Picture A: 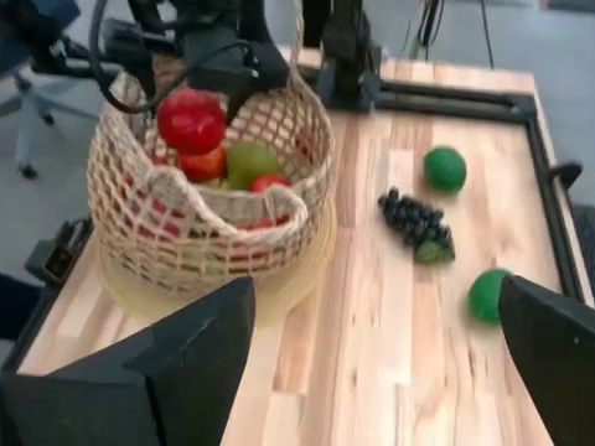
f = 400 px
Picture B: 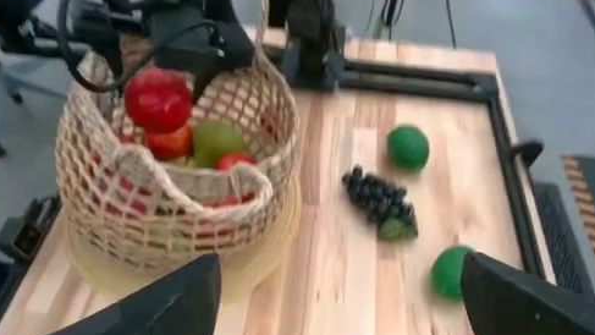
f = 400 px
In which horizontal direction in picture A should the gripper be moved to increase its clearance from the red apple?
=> right
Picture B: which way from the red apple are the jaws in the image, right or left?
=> right
